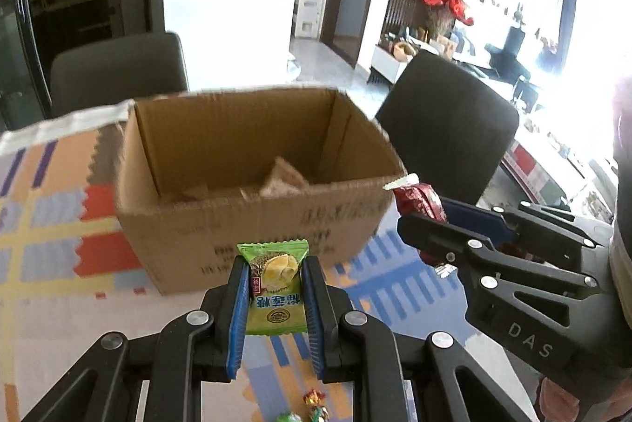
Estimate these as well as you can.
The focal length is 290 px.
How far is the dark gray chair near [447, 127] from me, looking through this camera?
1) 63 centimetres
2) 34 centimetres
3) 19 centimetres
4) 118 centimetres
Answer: 1
